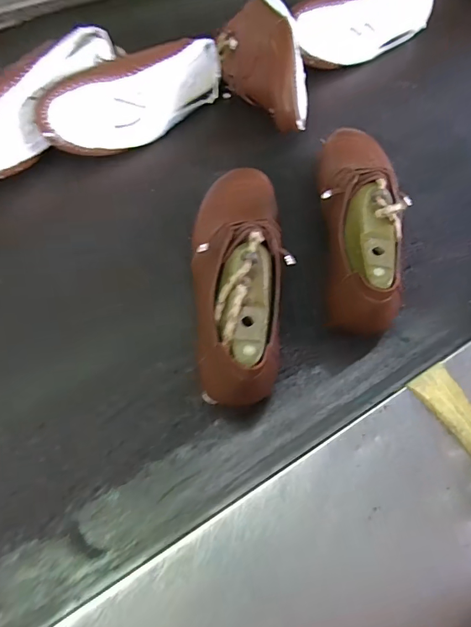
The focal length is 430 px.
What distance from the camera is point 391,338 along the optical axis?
0.410m

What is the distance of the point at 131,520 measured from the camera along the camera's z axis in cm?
32.3

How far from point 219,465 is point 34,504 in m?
0.141

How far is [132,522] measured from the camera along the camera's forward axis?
1.057ft

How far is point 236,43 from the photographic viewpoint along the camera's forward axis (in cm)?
52.5

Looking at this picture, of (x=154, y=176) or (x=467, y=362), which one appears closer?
(x=467, y=362)

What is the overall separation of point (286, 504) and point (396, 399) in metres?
0.117

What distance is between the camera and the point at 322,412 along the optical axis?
361mm

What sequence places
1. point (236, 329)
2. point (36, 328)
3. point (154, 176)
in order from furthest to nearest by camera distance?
point (154, 176) → point (36, 328) → point (236, 329)

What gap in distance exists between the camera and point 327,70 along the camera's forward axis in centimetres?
59.4

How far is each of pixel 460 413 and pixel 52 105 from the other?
18.30 inches

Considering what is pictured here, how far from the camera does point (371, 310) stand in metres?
0.355

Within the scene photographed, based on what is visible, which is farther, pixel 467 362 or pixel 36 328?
pixel 36 328

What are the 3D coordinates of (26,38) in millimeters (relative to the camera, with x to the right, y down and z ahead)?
(-294, -387, 609)

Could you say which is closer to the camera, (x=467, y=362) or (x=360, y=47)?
(x=467, y=362)

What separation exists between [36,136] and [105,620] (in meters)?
0.440

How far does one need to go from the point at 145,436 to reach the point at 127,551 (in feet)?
0.271

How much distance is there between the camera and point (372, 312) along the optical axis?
357 millimetres

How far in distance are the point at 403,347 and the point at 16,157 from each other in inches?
17.04

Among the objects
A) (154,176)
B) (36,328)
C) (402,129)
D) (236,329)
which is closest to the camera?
(236,329)

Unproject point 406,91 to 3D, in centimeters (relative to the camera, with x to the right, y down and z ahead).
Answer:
(23.4, -30.3, 59.2)

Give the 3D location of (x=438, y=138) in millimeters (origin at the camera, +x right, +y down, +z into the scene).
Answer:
(258, -224, 552)

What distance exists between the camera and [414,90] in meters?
0.597
